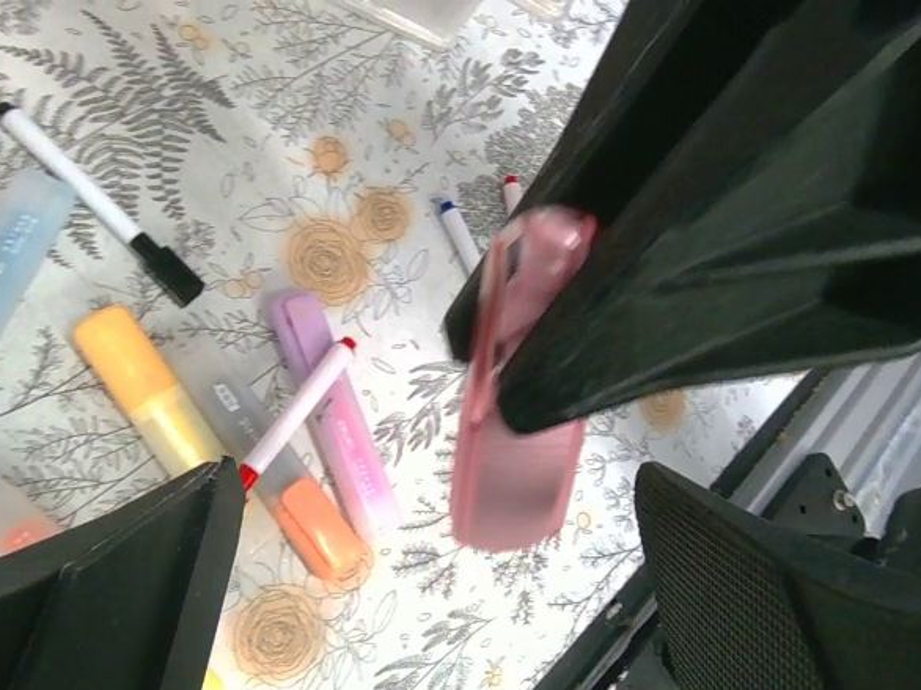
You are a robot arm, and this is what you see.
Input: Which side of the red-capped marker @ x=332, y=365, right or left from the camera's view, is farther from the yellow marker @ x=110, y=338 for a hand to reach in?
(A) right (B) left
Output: A
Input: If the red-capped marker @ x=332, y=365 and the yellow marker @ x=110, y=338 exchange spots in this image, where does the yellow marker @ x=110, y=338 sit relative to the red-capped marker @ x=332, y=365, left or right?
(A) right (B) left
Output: A
